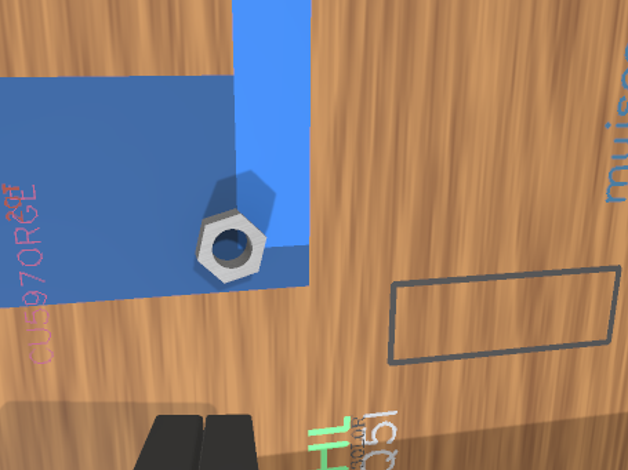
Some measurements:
Question: Tell me the horizontal and vertical moves to align the end effector with the point at (532, 174).
Answer: 10.2 centimeters to the right and 0.4 centimeters up to line up with the point at (532, 174).

Question: In a straight line, how far is the nut from the fingertips?
Answer: 9.1 centimeters away.

Question: What is the current distance between the fingertips and the point at (594, 184)?
Answer: That's about 17.7 centimeters.

Question: Camera distance of the point at (532, 174)?
Answer: 19.5 centimeters.

